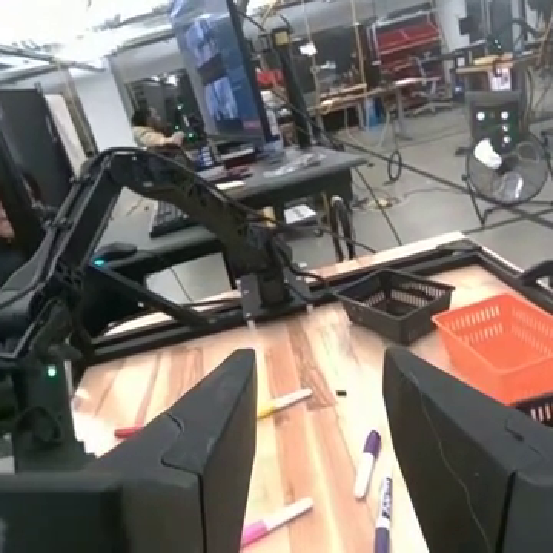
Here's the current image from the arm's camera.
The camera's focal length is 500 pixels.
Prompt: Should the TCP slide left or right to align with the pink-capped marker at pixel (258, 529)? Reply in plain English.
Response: In the photo, the pink-capped marker at pixel (258, 529) is found to the left of the gripper.

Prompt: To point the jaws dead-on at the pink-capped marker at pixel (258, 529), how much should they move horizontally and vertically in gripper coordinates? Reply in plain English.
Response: To center the pink-capped marker at pixel (258, 529) on the tool axis, the gripper moves 23 millimetres left and 328 millimetres down.

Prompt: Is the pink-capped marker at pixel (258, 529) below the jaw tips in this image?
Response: Yes.

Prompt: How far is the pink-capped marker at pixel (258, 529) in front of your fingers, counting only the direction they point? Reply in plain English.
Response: The approach depth from the fingertips to the pink-capped marker at pixel (258, 529) is about 258 millimetres.

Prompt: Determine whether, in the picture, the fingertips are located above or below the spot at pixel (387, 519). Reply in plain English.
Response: In the picture, the fingertips are above the spot at pixel (387, 519).

